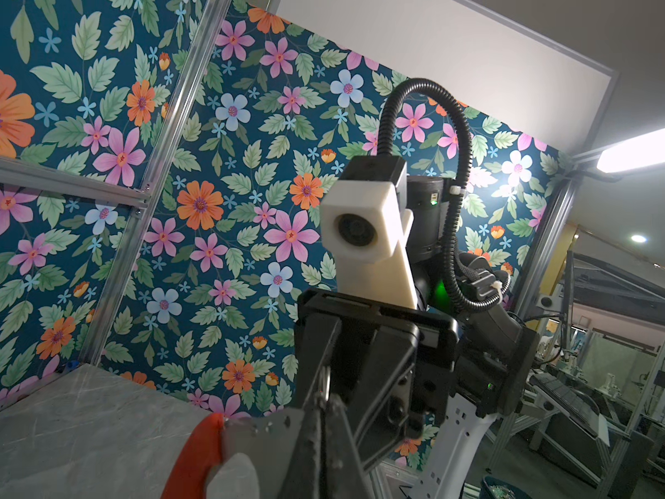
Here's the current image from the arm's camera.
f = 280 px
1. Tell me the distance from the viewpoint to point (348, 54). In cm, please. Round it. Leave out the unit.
73
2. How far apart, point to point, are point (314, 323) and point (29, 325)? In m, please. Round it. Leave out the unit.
0.66
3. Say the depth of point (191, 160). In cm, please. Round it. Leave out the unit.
71
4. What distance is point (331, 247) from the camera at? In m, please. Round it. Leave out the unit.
0.15
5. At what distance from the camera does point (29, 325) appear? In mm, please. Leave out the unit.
509
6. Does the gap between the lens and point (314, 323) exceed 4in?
Yes
